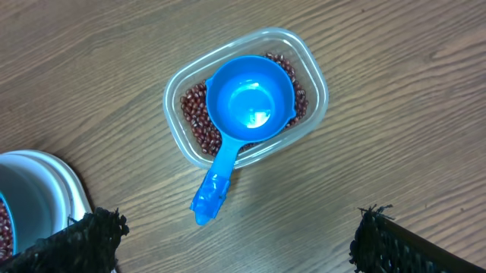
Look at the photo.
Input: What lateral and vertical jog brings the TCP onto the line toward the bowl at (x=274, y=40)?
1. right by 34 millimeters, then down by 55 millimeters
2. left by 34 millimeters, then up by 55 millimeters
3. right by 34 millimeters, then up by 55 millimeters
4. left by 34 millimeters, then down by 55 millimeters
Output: 3
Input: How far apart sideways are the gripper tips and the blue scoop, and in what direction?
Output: Right by 10 millimeters.
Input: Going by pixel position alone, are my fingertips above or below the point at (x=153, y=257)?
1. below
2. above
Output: 2
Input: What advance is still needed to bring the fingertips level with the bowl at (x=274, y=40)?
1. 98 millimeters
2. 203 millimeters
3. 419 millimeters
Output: 2
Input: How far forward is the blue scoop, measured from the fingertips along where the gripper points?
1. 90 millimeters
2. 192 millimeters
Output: 2
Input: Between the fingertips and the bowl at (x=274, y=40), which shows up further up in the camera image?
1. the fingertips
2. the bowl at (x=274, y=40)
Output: 2
